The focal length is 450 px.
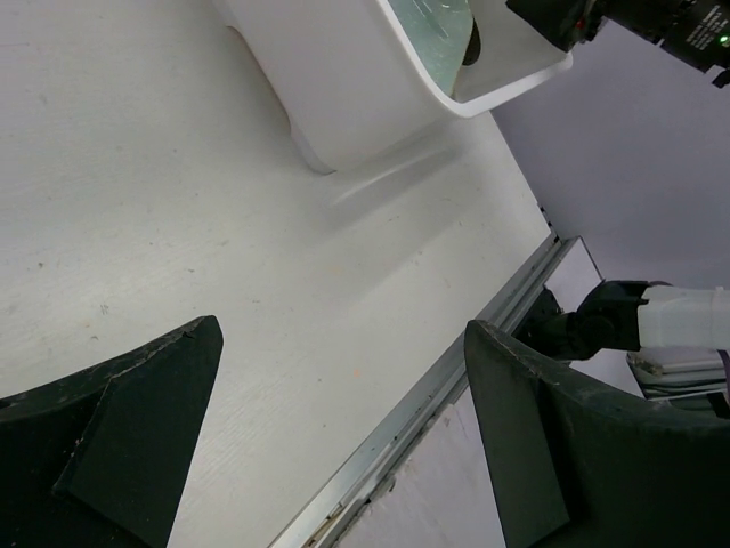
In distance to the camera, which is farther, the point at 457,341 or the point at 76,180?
the point at 457,341

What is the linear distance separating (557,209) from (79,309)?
0.768m

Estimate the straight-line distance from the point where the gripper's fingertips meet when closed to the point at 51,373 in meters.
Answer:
0.217

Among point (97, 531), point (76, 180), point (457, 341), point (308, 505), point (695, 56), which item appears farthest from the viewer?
point (457, 341)

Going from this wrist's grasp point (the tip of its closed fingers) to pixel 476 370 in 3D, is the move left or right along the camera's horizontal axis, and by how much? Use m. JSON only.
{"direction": "right", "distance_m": 0.042}

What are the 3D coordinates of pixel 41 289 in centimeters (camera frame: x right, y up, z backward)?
(-19.5, -0.7, -27.5)

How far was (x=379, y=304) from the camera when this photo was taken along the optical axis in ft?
1.487

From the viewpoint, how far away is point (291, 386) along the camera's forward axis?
0.366m

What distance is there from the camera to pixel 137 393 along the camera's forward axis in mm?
96

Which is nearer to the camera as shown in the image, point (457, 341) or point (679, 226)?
point (457, 341)

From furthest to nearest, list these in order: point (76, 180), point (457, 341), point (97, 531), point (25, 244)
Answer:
1. point (457, 341)
2. point (76, 180)
3. point (25, 244)
4. point (97, 531)

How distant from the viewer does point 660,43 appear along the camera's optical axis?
1.322 ft

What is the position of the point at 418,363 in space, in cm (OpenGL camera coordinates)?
(6.4, -8.9, -46.7)

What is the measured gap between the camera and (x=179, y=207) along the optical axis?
0.347 meters

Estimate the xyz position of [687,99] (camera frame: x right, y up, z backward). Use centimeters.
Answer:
(47.0, 25.4, -63.0)

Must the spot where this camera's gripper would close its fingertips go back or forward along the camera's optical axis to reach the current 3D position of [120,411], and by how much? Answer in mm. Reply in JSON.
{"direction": "back", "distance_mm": 60}

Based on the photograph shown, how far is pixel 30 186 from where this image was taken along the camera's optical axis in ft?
0.939

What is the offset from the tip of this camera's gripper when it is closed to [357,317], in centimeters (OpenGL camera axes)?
(0.6, -2.1, -28.1)

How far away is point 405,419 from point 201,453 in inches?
7.96

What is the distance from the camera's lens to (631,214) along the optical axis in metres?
0.740

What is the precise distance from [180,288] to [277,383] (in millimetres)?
106

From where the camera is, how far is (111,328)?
294 millimetres

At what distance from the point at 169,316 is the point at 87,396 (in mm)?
252

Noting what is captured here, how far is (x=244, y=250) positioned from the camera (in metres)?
0.373

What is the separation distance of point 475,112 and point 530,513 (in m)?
0.298

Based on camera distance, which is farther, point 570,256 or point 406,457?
point 570,256

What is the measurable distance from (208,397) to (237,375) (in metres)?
0.206
